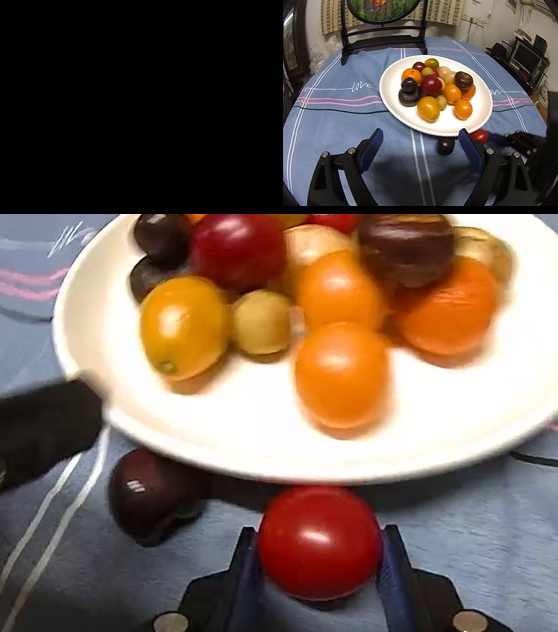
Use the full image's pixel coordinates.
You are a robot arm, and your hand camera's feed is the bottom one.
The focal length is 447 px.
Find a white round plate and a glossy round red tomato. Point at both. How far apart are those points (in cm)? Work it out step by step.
White round plate: at (532, 403), depth: about 14.0 cm
Glossy round red tomato: at (318, 543), depth: about 10.6 cm
Gap in the image plane: about 8.1 cm
Depth gap = 14.0 - 10.6 = 3.4 cm
Straight-line distance = sqrt(gap in the image plane^2 + depth gap^2) = sqrt(8.1^2 + 3.4^2) = 8.8 cm
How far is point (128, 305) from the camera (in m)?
0.204
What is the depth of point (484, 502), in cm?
14.4
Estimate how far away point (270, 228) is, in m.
0.165
